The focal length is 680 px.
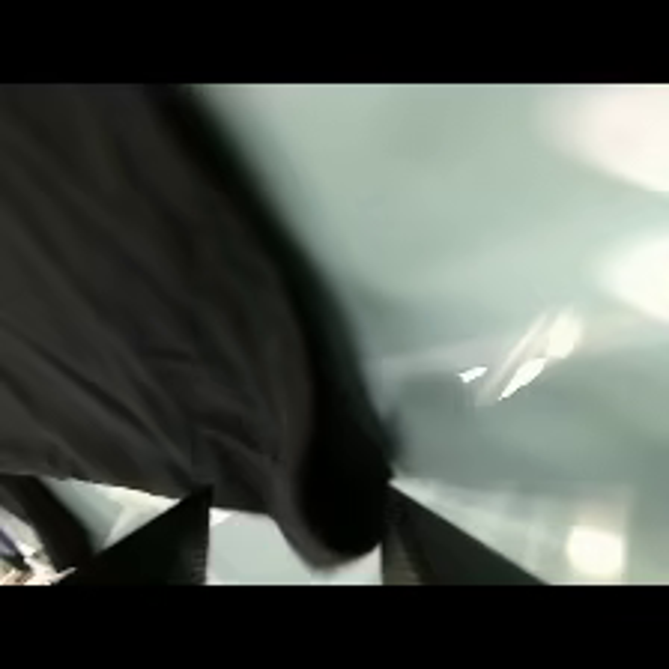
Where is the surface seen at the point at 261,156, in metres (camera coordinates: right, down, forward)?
(-0.006, -0.043, 0.137)

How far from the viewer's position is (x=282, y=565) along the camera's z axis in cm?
29.3

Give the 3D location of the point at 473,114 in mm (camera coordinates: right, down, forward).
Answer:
(27, -38, 101)

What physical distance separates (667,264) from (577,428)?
0.139 feet

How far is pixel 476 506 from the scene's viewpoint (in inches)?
6.71

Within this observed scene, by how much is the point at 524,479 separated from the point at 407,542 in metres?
0.032

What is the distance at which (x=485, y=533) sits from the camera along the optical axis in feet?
0.576

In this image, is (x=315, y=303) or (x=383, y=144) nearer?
(x=383, y=144)

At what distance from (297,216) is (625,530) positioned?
9.4 centimetres

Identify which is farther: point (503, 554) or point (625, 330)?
point (503, 554)

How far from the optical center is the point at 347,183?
12.4 centimetres

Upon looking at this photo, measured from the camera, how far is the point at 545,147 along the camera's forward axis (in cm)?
9.9

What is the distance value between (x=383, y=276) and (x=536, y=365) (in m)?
0.034

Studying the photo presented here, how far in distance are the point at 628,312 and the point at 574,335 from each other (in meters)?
0.011

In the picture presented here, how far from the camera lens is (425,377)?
0.151 m

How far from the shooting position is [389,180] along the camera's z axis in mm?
117

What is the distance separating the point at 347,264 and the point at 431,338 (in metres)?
0.023

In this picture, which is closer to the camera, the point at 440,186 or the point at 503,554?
the point at 440,186

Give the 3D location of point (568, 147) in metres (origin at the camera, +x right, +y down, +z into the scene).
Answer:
(0.040, -0.032, 0.098)

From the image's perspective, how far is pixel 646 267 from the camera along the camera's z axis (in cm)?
10.2

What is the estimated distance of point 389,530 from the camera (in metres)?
0.180
